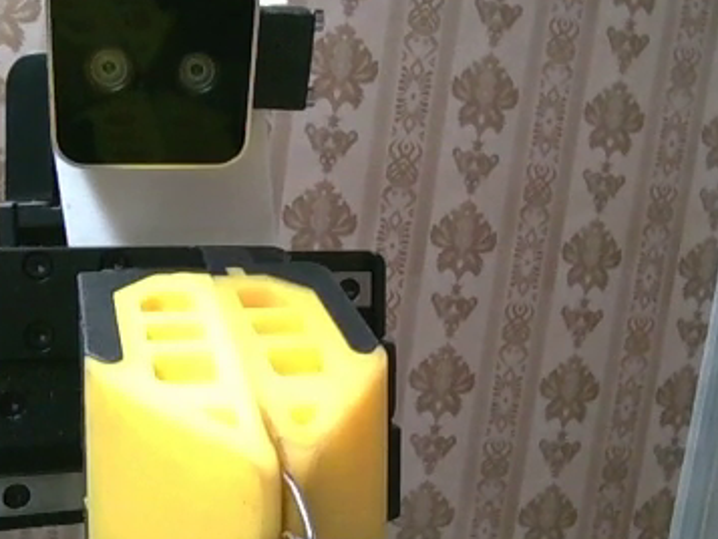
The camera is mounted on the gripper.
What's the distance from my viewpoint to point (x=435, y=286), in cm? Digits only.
73.6
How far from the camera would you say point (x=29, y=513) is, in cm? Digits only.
17.2
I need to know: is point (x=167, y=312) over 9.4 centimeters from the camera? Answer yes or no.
Yes.
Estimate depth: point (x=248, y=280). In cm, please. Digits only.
15.7
